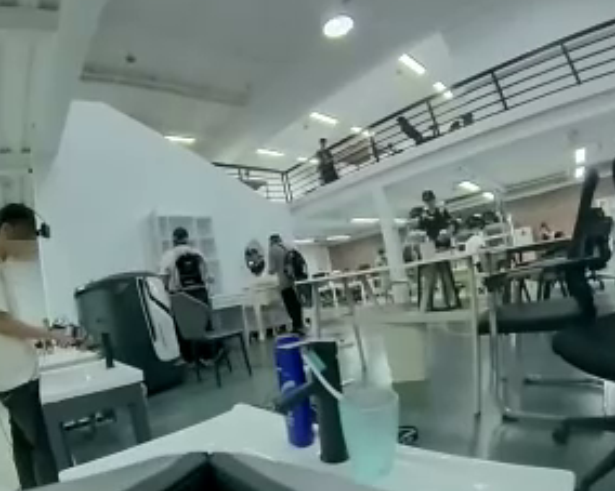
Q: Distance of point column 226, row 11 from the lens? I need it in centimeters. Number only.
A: 454
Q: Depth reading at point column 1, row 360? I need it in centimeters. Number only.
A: 89
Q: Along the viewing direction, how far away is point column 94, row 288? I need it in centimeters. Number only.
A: 209
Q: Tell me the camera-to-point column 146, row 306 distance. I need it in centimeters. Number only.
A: 234
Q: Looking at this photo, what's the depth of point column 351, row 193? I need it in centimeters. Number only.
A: 603
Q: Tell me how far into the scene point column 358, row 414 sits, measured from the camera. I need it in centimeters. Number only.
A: 38
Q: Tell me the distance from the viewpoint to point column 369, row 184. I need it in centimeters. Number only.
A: 586
